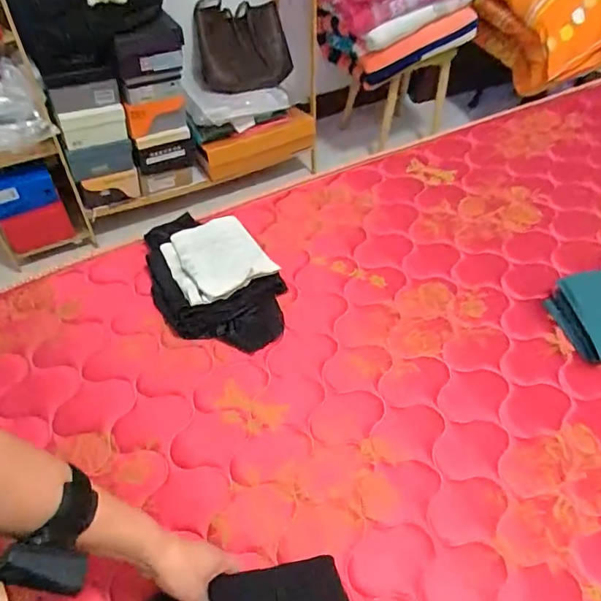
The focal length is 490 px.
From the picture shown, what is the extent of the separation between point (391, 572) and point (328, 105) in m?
2.183

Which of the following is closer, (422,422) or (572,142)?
(422,422)

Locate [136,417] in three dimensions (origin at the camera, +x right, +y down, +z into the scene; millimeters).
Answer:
(-238, 170, 675)

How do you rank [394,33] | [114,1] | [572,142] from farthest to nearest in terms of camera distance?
1. [394,33]
2. [114,1]
3. [572,142]

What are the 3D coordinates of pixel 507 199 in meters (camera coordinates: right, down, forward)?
(0.408, -0.195, 1.028)

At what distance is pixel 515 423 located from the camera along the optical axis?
2.364 feet

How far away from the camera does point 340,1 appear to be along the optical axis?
1876 millimetres

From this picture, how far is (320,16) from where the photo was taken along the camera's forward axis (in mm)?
1936

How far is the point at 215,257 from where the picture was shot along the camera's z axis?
2.716 feet

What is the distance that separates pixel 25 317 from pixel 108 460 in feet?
0.945

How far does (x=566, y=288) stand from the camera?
855mm

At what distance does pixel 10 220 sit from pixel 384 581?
1665mm

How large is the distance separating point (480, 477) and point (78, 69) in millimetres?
1523

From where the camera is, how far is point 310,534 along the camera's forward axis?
1.966ft

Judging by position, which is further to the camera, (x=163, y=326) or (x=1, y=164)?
(x=1, y=164)

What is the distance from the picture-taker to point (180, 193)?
1.888 m

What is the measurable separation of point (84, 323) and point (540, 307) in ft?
2.532

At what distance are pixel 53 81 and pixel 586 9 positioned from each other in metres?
1.893

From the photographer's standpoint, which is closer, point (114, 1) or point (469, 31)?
point (114, 1)

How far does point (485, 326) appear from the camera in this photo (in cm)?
82.7

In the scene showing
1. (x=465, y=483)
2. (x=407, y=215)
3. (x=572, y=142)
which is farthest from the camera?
(x=572, y=142)

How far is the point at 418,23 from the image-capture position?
1.851 meters

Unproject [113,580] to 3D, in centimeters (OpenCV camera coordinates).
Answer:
(-22.1, 33.1, 53.1)
